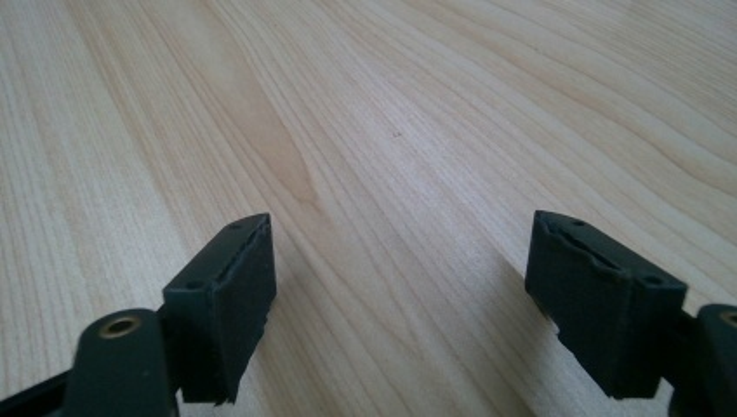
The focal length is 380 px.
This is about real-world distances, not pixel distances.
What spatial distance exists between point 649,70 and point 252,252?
16.4cm

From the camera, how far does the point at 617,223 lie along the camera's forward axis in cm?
11.3

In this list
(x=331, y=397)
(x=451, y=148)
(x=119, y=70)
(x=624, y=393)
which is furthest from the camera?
(x=119, y=70)

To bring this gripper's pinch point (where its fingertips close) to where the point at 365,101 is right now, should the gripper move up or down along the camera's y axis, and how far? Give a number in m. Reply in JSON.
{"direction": "up", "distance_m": 0.046}

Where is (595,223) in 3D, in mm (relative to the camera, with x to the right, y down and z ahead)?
(69, 5, 113)

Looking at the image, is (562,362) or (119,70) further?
(119,70)

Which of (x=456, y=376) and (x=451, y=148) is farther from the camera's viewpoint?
(x=451, y=148)

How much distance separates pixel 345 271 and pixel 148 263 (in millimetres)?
56

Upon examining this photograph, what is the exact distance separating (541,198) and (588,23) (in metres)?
0.098

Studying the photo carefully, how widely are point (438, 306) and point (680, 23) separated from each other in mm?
168

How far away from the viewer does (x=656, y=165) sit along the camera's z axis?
0.407ft

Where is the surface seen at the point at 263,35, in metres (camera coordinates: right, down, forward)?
(-0.044, -0.073, 0.159)

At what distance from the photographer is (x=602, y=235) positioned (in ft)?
0.245

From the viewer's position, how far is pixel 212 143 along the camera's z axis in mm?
130

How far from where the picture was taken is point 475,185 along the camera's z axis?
0.121 m

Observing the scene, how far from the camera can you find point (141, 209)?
11.7cm

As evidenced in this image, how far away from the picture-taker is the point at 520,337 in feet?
0.318

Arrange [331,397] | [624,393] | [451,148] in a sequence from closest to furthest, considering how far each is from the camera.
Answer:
[624,393] → [331,397] → [451,148]

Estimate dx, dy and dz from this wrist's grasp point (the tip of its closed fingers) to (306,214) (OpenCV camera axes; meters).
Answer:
(-0.027, -0.005, 0.003)

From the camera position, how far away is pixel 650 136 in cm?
13.0

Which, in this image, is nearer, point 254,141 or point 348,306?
point 348,306

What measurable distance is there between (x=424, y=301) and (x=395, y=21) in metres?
0.123

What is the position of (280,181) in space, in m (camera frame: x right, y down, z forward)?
(-0.028, -0.009, 0.122)

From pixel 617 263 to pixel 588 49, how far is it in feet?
0.413

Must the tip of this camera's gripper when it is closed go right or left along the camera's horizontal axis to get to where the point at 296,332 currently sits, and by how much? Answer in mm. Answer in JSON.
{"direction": "left", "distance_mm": 27}

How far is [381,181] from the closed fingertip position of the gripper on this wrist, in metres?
0.018

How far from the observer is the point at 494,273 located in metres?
0.106
